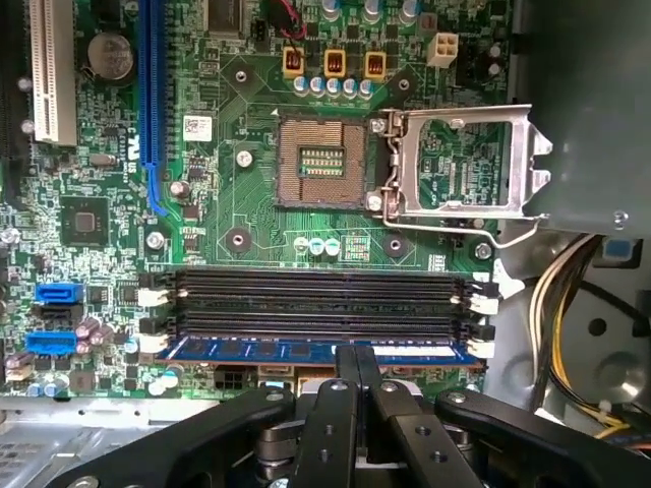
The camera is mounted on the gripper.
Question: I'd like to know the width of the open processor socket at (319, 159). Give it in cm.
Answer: 4

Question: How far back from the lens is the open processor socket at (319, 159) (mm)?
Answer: 188

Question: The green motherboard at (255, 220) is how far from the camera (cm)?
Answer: 19

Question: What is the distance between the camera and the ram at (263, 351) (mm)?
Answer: 172

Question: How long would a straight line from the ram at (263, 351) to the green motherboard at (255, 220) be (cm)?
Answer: 6

